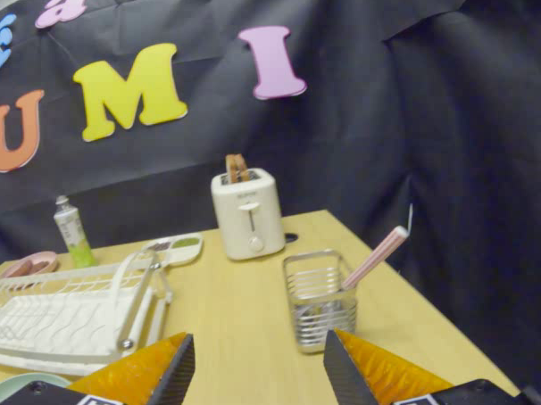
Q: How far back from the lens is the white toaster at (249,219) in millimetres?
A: 524 mm
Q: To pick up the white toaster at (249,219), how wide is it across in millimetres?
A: 120 mm
